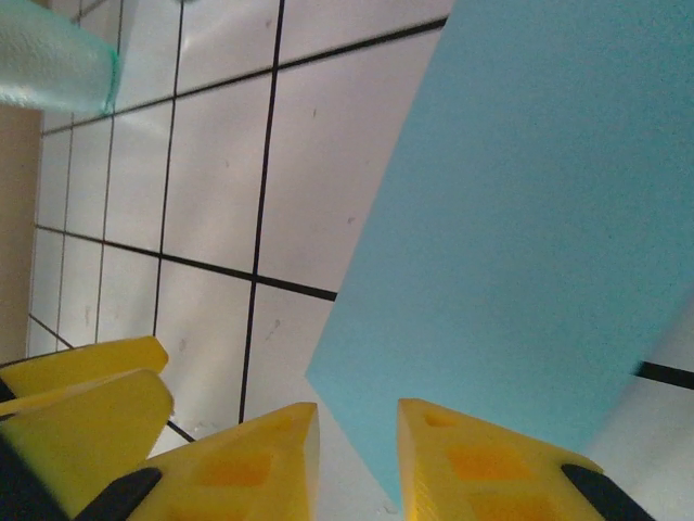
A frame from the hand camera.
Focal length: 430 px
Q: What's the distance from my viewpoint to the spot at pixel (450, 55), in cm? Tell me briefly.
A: The depth of the spot at pixel (450, 55) is 14.2 cm.
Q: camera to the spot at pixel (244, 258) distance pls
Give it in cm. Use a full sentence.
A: The estimated depth of the spot at pixel (244, 258) from the camera is 21.5 cm.
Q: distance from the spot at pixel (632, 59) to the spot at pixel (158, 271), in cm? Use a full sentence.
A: The 3D distance between the spot at pixel (632, 59) and the spot at pixel (158, 271) comes to 26.3 cm.
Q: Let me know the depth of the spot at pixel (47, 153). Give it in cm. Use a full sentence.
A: The spot at pixel (47, 153) lies at roughly 45.3 cm from the camera.
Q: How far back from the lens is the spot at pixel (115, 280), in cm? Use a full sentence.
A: The range from the camera to the spot at pixel (115, 280) is 32.2 cm.
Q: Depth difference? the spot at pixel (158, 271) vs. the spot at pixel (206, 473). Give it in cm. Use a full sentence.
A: Along the optical axis, the spot at pixel (158, 271) is offset behind the spot at pixel (206, 473) by 20.9 cm.
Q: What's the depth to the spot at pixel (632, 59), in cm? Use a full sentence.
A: The camera is separated from the spot at pixel (632, 59) by 10.8 cm.
